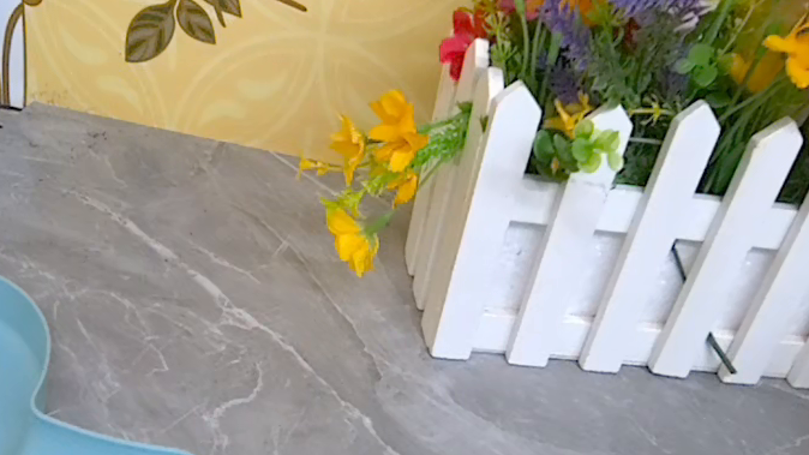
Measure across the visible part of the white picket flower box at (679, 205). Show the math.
True size ≈ 11.9 cm
Opposite edges: (645, 364), (702, 103)
Size in the image = √((702 - 645)² + (364 - 103)²) = 267 px
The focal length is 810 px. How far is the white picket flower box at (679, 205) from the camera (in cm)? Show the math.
Distance = focal length × true size / size in the image = 810 × 11.9 / 267 = 36.1 cm
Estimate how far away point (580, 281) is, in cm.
35.0
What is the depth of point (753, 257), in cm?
35.2
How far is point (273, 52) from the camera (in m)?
0.501
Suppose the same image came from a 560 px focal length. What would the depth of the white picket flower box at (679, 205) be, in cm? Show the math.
Distance = focal length × true size / size in the image = 560 × 11.9 / 267 = 25.0 cm
